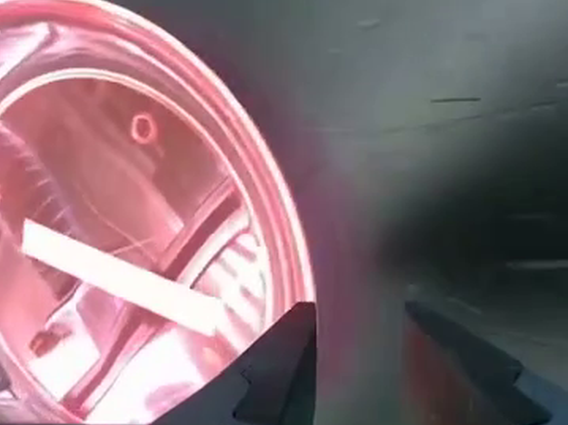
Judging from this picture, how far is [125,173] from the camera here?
165 millimetres

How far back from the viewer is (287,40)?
136mm

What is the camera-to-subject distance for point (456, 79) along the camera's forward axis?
120 millimetres

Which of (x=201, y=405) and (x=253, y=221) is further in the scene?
(x=253, y=221)

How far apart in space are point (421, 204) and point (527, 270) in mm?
30

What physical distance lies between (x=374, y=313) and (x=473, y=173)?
46 mm

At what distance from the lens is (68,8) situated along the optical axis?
15.9 cm

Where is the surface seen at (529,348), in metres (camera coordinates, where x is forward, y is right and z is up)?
(0.123, 0.061, -0.034)

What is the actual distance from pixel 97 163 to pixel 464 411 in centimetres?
13.9

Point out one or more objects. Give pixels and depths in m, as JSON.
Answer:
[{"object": "pink dish", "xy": [83, 244], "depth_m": 0.178}]

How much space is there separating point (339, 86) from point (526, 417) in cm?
9.5

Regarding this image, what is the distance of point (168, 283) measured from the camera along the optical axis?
6.49 inches

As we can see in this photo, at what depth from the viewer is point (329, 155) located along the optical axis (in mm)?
137

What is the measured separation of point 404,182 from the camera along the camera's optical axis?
0.130 m

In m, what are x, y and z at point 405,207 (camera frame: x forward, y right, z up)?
(0.130, 0.031, 0.001)

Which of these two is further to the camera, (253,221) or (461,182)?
(253,221)

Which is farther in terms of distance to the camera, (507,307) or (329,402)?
(329,402)

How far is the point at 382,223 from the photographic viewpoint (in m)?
0.134
